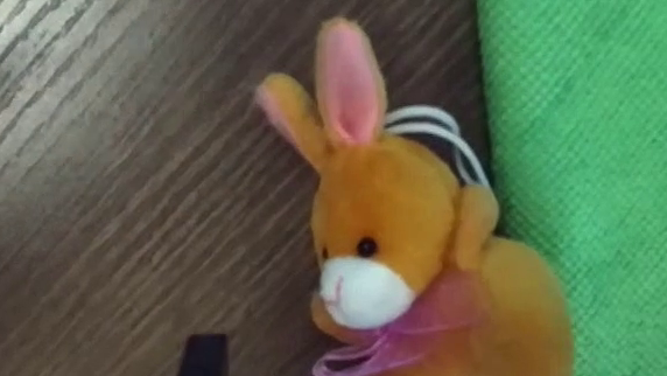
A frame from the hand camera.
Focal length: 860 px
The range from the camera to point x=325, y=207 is 0.176 meters.
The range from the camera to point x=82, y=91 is 0.189 meters.
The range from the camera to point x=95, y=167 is 0.191 meters.
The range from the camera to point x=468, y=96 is 0.190 meters.
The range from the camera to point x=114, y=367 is 0.198 meters.
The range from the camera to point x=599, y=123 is 0.182 meters.
